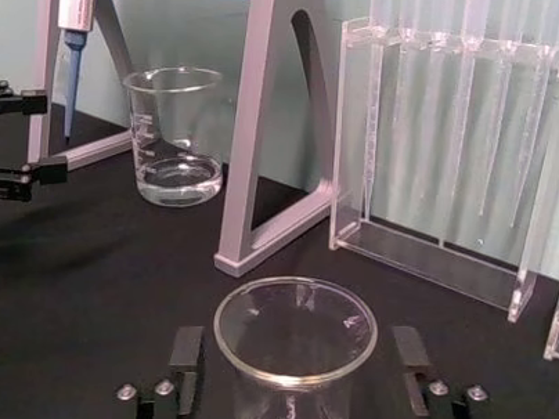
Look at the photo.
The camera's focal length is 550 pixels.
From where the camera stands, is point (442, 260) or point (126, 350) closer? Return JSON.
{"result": "point (126, 350)"}
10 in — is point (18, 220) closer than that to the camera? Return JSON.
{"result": false}
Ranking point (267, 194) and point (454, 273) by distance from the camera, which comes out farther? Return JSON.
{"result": "point (267, 194)"}
